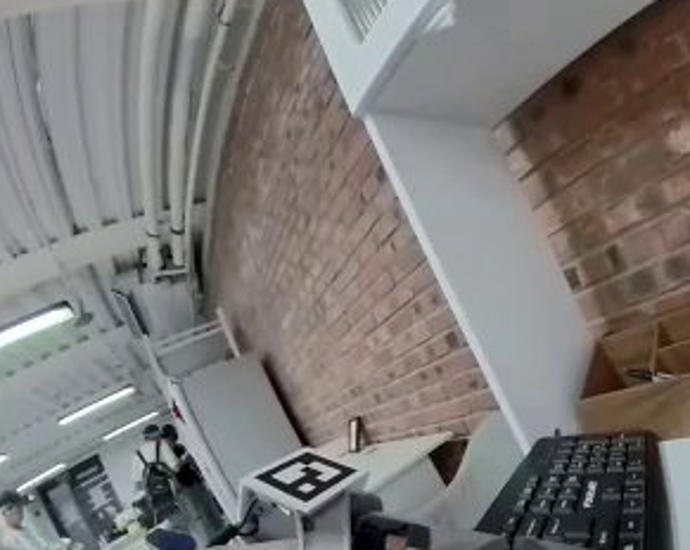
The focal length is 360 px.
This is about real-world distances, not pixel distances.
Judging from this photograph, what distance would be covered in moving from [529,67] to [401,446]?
1088mm

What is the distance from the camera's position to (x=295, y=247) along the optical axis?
5.336 feet

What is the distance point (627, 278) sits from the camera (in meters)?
0.465

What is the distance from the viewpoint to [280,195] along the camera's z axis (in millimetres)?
1643

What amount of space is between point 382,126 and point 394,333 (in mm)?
745

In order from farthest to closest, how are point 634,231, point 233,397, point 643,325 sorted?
point 233,397 > point 634,231 > point 643,325

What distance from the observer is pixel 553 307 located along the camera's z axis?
1.527 feet

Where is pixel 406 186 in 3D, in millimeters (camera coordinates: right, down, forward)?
(70, -109, 449)

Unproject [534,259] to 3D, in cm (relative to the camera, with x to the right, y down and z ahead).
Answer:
(27.4, -3.3, 49.2)

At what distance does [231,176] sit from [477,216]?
2016 mm

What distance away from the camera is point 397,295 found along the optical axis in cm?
106.1

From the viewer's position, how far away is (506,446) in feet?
2.169

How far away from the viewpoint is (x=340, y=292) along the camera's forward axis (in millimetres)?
1367

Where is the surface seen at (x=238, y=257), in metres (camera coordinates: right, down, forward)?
(-0.674, -0.120, 2.492)

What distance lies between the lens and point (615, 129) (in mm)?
454

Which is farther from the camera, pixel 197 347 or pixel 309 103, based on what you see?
pixel 197 347

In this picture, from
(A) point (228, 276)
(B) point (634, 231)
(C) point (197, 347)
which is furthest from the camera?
(C) point (197, 347)

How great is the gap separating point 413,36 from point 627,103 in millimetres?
343

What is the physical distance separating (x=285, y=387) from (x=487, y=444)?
185.9 centimetres

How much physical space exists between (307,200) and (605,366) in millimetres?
1220

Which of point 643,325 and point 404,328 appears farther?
point 404,328

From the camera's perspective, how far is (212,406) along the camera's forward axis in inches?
88.54

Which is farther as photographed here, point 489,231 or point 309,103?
point 309,103
